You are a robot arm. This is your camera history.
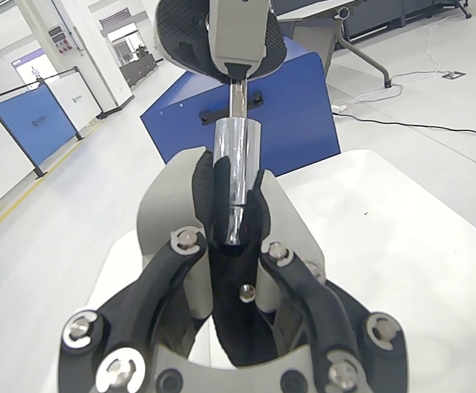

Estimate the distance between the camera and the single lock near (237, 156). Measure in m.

0.1

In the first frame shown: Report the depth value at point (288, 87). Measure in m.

0.6

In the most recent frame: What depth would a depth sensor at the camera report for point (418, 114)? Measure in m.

1.8

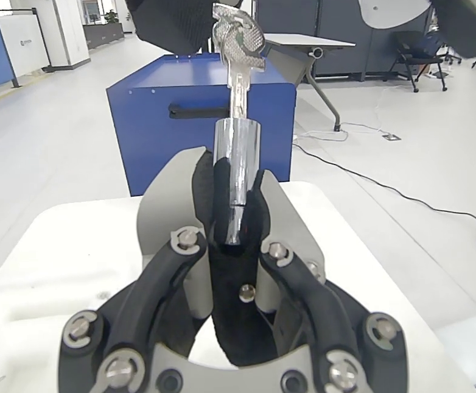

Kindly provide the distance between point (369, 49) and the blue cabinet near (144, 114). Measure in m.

4.3

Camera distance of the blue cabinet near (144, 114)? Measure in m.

0.6

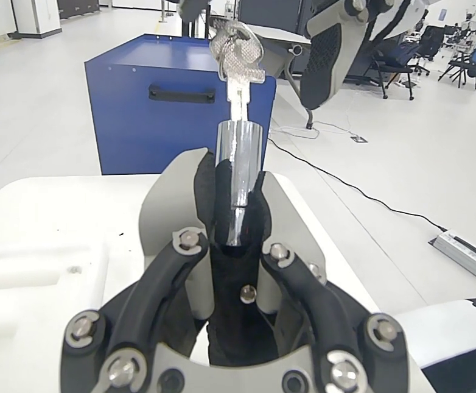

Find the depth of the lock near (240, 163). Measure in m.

0.1

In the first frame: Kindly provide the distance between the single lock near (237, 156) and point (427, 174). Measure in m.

1.6

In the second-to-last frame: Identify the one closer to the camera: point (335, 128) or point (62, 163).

point (62, 163)

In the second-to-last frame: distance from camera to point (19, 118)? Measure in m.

3.1

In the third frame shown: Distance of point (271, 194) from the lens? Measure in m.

0.1

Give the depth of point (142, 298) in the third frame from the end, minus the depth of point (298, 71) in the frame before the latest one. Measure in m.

-2.2

